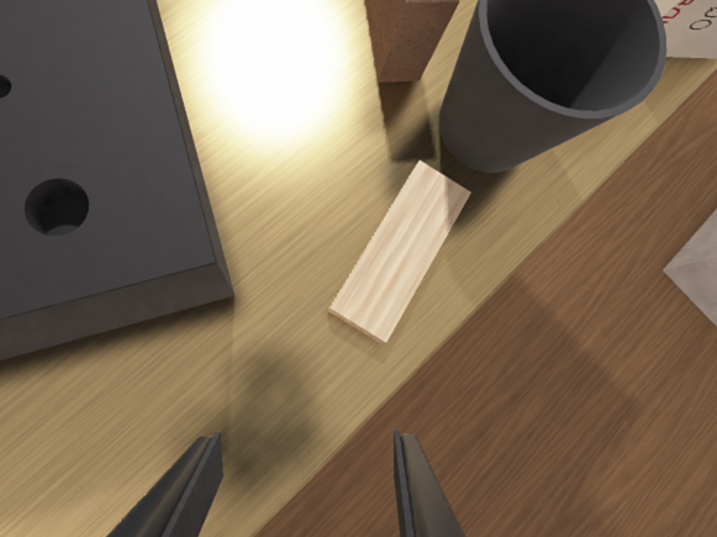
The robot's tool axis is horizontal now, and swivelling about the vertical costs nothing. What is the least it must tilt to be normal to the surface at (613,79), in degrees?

8

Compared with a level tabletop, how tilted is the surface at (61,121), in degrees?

0

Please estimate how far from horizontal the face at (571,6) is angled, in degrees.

82

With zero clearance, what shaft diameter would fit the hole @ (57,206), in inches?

0.7

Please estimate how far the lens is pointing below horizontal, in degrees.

76

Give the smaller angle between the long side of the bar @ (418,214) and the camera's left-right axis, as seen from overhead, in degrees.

59

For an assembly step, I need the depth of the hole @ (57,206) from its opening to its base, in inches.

0.6

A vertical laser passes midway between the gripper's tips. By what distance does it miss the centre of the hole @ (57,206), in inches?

3.9

